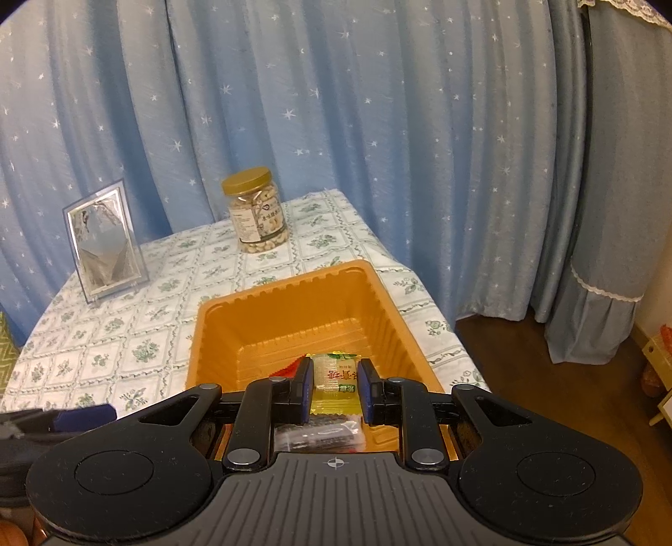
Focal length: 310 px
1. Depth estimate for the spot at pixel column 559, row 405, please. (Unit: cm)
The depth is 92.8cm.
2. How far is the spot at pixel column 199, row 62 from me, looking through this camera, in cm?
55.1cm.
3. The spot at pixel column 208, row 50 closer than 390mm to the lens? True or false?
false
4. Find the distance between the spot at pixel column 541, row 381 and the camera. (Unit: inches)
It's 40.5in away.
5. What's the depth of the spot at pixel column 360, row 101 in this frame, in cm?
It's about 73.8cm away.
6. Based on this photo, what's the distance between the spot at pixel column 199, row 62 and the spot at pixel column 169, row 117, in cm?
About 15.4cm, straight-line.
